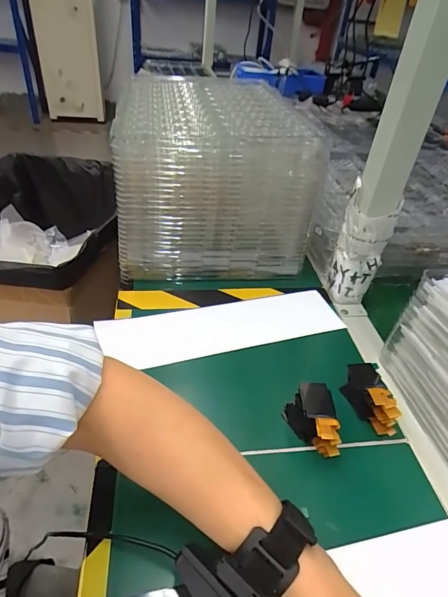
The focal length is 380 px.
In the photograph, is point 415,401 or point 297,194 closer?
point 415,401

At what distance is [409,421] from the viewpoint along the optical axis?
410 mm

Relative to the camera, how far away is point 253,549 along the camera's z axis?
0.228m

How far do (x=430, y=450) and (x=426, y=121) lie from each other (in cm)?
33.4

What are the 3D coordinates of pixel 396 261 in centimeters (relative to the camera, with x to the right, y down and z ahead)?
(26.3, -5.7, 58.0)

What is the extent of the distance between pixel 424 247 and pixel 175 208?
0.382m

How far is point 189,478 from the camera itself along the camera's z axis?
0.795 ft

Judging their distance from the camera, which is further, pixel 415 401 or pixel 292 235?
pixel 292 235

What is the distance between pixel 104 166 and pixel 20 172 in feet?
1.011

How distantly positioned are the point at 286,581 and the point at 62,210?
1369 millimetres

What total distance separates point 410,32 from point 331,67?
4.922 ft

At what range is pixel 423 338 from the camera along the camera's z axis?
1.326 ft

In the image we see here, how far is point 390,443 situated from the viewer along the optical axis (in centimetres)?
37.9

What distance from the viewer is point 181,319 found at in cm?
50.8

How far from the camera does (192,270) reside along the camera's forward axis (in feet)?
1.786

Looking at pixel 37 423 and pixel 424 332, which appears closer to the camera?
pixel 37 423

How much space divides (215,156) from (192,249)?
0.129m

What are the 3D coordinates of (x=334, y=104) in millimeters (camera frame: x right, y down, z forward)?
(437, -768, 1503)

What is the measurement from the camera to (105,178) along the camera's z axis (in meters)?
1.247

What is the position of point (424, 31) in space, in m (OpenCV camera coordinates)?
(0.187, -0.249, 0.354)

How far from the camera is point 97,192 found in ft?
4.244

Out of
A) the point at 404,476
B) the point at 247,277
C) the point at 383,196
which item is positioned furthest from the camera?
the point at 247,277

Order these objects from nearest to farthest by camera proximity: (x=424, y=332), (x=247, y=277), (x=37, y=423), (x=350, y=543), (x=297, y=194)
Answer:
(x=37, y=423), (x=350, y=543), (x=424, y=332), (x=297, y=194), (x=247, y=277)
